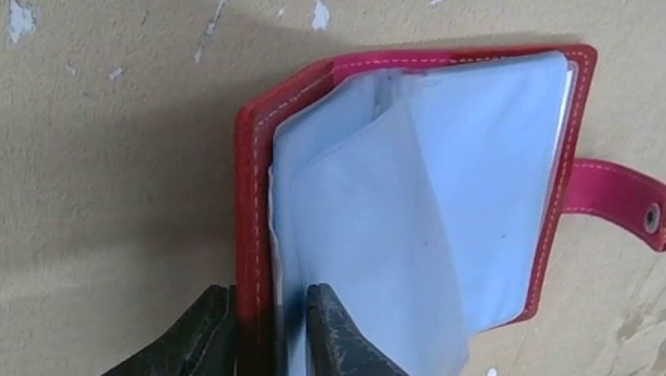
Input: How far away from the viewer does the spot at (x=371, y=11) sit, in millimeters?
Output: I'd estimate 171 millimeters.
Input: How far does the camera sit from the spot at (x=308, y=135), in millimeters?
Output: Close to 150 millimeters.
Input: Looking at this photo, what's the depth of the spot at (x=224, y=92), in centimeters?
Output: It's about 15.9 centimeters away.
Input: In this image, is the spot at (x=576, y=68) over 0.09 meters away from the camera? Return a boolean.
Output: true
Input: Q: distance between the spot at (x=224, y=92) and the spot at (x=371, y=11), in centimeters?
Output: Best guess: 4.5 centimeters.
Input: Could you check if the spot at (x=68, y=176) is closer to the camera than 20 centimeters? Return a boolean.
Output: true
